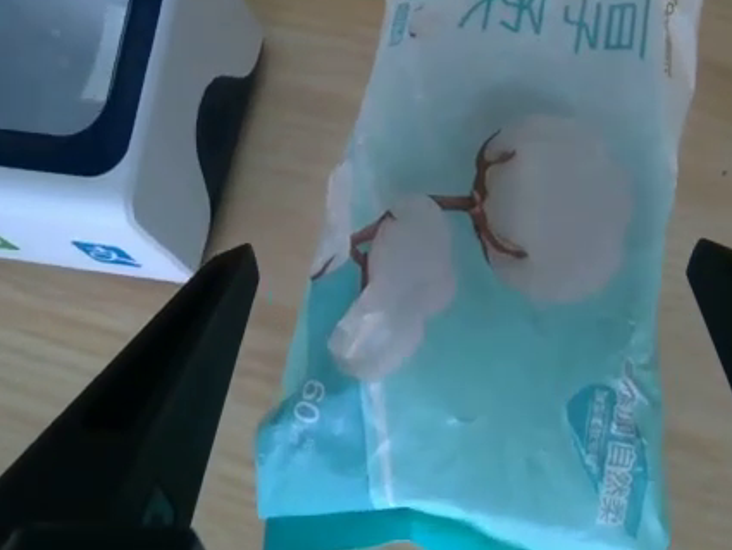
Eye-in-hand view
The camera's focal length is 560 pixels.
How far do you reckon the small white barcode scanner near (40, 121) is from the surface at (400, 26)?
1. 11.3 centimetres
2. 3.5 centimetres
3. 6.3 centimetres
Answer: 1
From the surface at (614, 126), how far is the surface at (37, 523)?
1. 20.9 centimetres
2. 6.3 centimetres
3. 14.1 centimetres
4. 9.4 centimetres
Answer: 3
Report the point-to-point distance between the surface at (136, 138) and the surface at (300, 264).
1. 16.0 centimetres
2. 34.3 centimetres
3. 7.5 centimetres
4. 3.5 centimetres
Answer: 3
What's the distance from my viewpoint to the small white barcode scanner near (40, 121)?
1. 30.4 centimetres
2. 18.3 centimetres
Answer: 2
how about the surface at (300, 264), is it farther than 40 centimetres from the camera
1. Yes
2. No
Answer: 2
